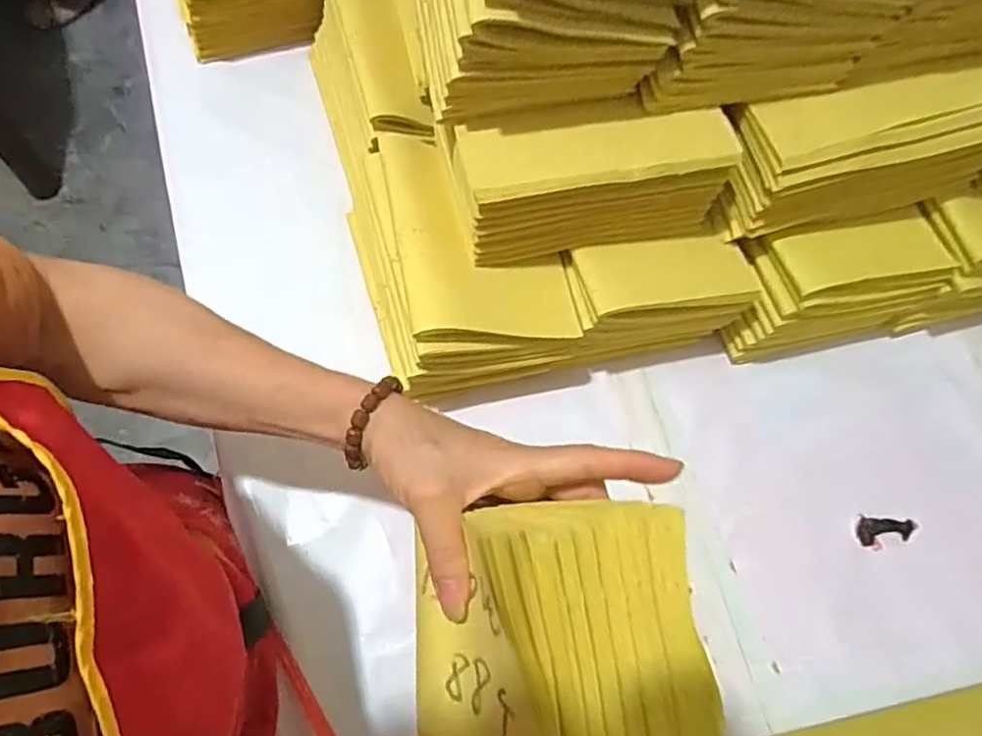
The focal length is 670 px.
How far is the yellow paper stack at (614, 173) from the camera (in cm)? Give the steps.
Endpoints: (458, 200), (741, 150)
Actual size: about 17.8 cm
Size in pixels = sqrt((741 - 458)^2 + (200 - 150)^2) = 287 px
Distance = focal length * actual size / size in pixels = 670 * 17.8 / 287 = 41.6 cm
